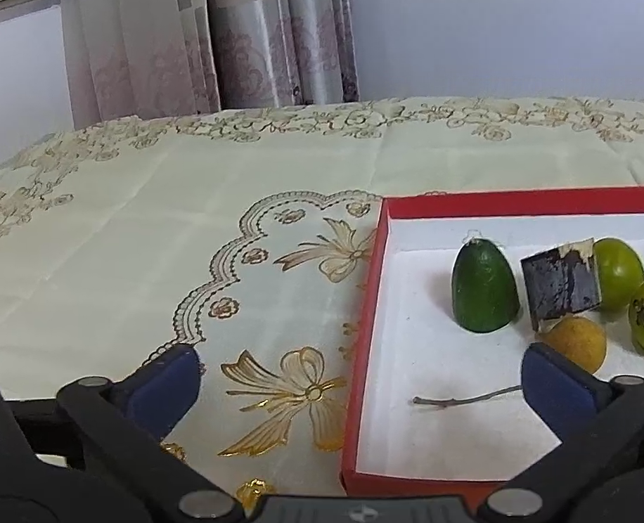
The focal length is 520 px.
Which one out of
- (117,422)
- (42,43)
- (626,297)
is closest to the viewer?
(117,422)

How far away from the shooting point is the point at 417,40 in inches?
46.27

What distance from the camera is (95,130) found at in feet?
2.111

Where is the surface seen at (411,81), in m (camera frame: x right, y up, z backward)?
(0.219, 0.445, -1.235)

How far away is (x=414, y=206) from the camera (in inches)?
11.89

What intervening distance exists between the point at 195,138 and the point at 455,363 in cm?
40.5

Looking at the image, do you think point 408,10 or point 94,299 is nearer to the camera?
point 94,299

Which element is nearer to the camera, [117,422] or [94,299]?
[117,422]

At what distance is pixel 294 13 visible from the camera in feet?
3.297

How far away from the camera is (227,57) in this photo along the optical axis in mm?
870

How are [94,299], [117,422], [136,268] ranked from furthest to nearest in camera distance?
[136,268]
[94,299]
[117,422]

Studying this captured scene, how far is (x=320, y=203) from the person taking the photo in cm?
38.2

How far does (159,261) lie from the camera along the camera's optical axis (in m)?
0.341

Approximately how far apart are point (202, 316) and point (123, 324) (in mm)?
48

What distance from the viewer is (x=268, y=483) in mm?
191

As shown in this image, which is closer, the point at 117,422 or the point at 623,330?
the point at 117,422

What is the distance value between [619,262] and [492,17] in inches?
40.46

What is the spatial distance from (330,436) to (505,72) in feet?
3.649

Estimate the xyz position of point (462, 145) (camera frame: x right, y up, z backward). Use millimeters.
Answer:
(121, 100, -437)

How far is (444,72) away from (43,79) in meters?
0.894

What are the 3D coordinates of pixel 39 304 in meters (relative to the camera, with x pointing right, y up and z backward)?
(-0.187, -0.031, -0.312)

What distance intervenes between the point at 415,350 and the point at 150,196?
0.286 metres

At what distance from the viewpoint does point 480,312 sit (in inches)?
9.30
